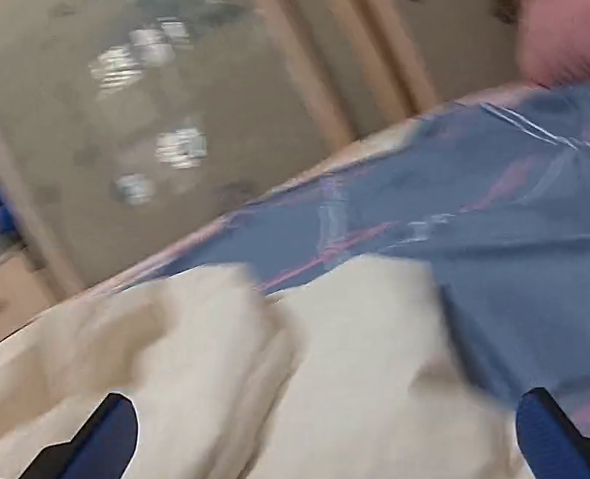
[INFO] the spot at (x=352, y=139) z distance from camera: 100 cm
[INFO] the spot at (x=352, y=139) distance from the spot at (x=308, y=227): 45 cm
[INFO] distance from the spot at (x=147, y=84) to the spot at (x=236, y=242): 49 cm
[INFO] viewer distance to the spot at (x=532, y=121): 56 cm
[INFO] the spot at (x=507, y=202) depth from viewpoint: 39 cm
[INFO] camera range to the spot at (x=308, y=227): 62 cm
